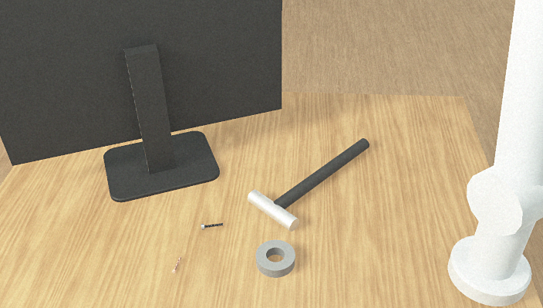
Looking through the camera, the monitor seen at <127, 65> is about 940 mm away.
The actual distance between the hammer seen at <303, 187> and the spot at <71, 188> is close to 461 mm.
In the comparison between the spot at <510, 96> and the spot at <221, 48>, the closer to the camera is the spot at <510, 96>.
The estimated distance from the monitor seen at <127, 65> to the spot at <324, 170> is 424 mm.
Of the two, the hammer seen at <303, 187> and the spot at <330, 81>, the one nearest the camera is the hammer seen at <303, 187>.
